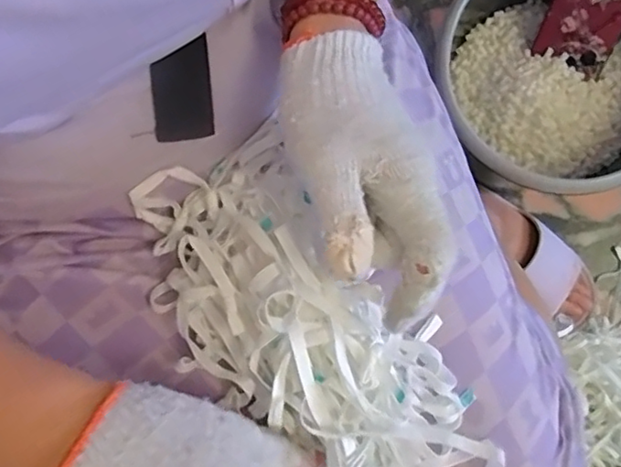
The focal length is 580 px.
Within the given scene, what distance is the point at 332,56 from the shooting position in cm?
28.0

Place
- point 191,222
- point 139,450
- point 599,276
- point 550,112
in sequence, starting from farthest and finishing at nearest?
point 599,276 > point 550,112 > point 191,222 > point 139,450

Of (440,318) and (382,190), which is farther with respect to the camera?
(440,318)

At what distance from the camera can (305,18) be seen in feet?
0.949

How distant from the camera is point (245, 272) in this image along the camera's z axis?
0.349 metres

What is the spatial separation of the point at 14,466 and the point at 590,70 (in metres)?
0.573

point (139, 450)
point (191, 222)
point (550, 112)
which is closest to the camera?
point (139, 450)

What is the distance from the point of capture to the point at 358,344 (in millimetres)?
327

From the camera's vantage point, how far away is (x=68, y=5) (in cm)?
22.8

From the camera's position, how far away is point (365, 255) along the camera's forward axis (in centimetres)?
28.0

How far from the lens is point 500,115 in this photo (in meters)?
0.585

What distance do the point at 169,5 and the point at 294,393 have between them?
20.9 centimetres

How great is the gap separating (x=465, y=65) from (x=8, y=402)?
0.516 m

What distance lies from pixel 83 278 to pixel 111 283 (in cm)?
1.6

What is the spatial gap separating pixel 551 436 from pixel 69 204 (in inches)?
12.81

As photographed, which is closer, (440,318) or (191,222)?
(440,318)

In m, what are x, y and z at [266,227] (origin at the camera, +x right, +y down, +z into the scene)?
(-0.023, -0.005, 0.339)

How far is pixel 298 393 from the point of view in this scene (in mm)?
334

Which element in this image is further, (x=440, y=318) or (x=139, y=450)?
(x=440, y=318)

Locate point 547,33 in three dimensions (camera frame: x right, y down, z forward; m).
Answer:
(0.255, -0.214, 0.570)

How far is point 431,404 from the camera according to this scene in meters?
0.330

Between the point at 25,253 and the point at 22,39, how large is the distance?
0.626 ft

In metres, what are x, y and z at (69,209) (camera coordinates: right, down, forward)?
(-0.143, -0.018, 0.381)
